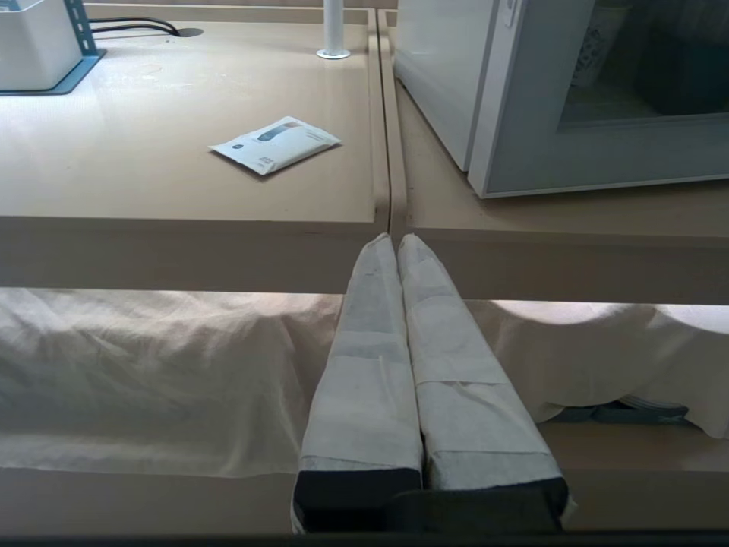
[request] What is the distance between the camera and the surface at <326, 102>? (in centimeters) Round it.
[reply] 68 cm
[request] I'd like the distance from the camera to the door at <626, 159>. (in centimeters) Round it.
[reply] 50 cm
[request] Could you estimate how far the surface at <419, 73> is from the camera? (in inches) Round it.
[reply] 25 in
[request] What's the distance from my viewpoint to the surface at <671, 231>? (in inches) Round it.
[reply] 19 in
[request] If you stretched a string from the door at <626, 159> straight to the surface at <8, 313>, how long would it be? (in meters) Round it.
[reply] 0.90 m
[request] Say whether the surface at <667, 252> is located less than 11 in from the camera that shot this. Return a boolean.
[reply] False
